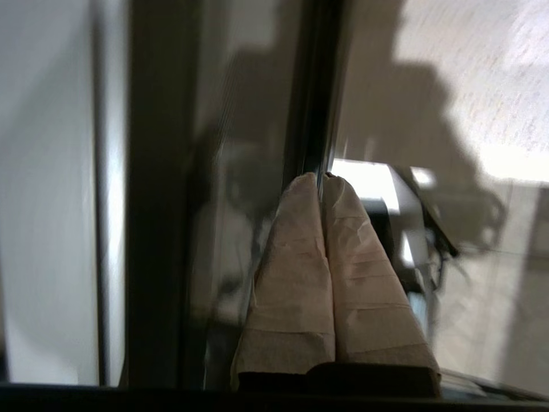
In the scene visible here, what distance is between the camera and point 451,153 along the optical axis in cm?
29.8

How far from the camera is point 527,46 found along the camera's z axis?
267mm

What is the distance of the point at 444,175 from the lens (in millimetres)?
304

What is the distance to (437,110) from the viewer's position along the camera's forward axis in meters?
0.29

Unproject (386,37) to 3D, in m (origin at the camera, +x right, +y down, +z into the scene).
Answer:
(0.089, -0.135, 0.293)

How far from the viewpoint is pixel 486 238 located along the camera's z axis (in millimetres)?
307

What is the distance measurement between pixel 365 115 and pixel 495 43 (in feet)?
0.35

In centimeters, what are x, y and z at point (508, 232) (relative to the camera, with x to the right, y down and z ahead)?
(19.4, 2.2, 30.0)

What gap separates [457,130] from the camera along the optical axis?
11.55 inches

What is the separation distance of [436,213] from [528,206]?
7.0cm

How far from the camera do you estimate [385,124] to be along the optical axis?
307mm

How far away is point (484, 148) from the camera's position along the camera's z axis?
0.29 m

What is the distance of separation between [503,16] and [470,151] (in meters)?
0.10

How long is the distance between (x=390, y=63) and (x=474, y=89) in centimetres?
6.8
